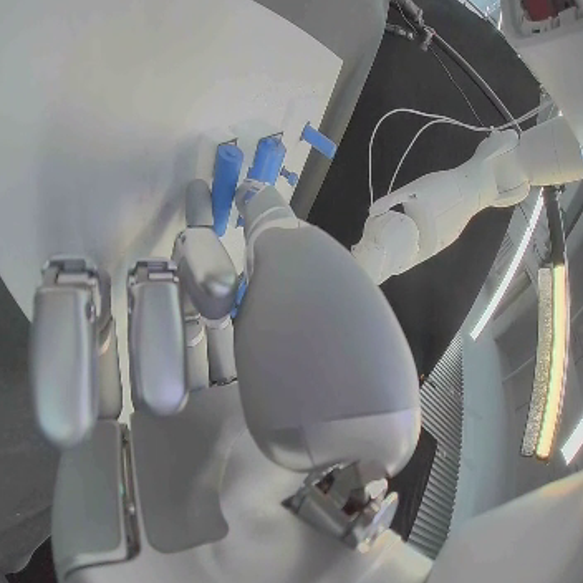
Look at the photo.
Determine whether the surface at x=428, y=105 is positioned at a distance of less than 100 cm from the camera.
Options: Yes | No
=> Yes
Could you check if the surface at x=380, y=50 is closer to the camera than 100 cm?
Options: Yes | No
=> Yes
From where the camera sits, does the surface at x=237, y=37 lie nearer than the surface at x=391, y=161?
Options: No | Yes
=> Yes
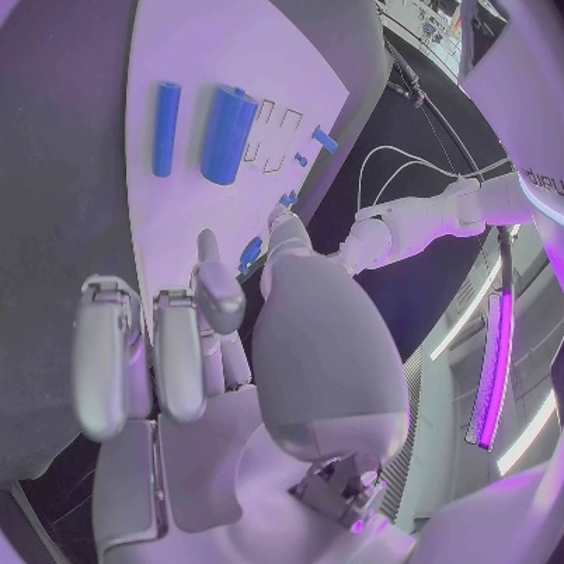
Determine whether the surface at x=93, y=199 is positioned at a distance of less than 4.9 cm from the camera.
Options: Yes | No
=> No
Could you check if the surface at x=288, y=73 is closer to the camera than 8 cm?
Options: Yes | No
=> No
From where the camera sits, does the surface at x=101, y=132 lie nearer than the surface at x=257, y=87?
Options: Yes | No
=> Yes
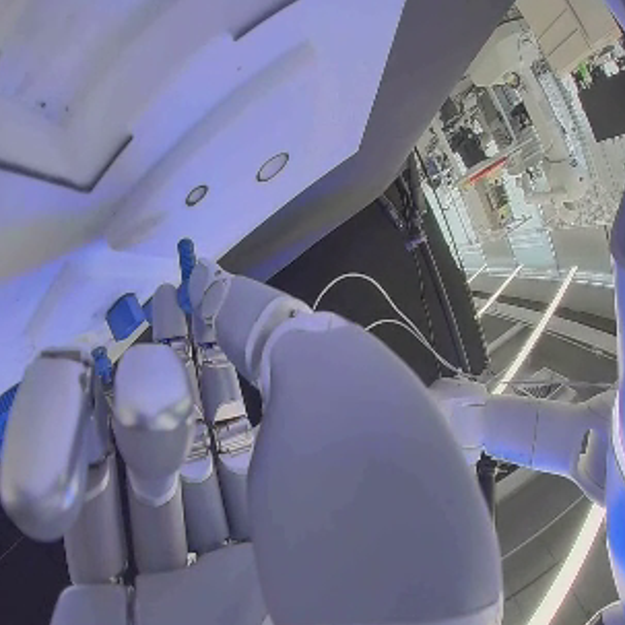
Determine whether the surface at x=341, y=69 is positioned at a distance of less than 27 cm from the camera.
Options: No | Yes
=> Yes
Could you check if the surface at x=79, y=252 is closer to the camera than 20 cm?
Options: No | Yes
=> Yes
From where the camera sits, does the surface at x=357, y=250 lie nearer than the surface at x=324, y=178?
Options: No | Yes
=> No
